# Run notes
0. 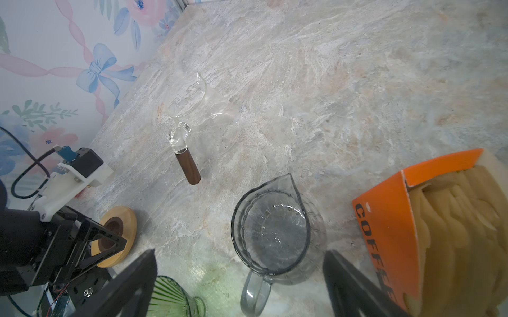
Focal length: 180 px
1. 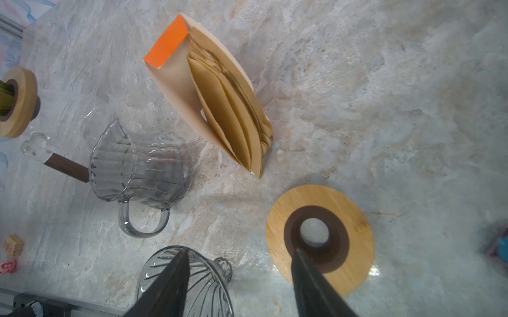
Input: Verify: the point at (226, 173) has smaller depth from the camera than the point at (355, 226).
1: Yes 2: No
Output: 2
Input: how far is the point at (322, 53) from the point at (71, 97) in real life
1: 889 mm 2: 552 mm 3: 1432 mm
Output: 2
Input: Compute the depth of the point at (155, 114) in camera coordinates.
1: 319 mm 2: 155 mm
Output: 1
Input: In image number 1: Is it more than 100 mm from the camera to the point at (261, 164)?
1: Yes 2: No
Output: 1
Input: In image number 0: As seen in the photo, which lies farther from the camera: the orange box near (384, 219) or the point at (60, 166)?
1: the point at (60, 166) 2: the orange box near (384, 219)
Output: 1
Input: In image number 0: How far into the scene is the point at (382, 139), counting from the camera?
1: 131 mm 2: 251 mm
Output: 2
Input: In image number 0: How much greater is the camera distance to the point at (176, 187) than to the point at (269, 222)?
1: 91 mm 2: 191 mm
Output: 1
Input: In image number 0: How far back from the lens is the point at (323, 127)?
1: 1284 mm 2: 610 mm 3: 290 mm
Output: 3
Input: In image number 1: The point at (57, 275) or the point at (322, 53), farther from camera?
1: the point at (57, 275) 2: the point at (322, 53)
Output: 1
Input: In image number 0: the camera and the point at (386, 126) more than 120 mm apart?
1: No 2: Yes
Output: 2
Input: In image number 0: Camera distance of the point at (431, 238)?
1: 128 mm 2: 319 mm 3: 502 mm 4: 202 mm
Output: 1
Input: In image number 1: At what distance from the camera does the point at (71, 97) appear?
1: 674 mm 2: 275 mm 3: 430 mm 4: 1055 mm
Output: 3
